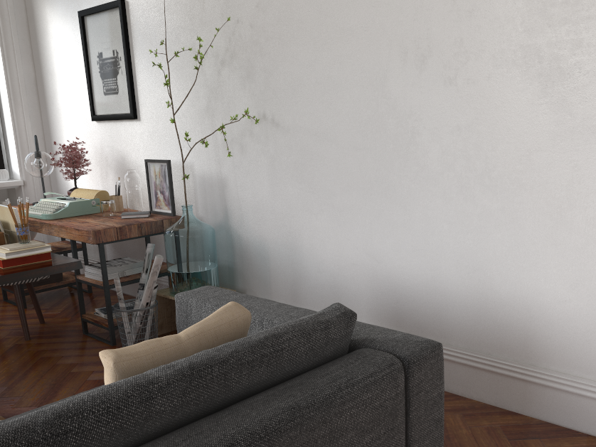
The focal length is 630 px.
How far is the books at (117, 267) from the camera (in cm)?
409.5
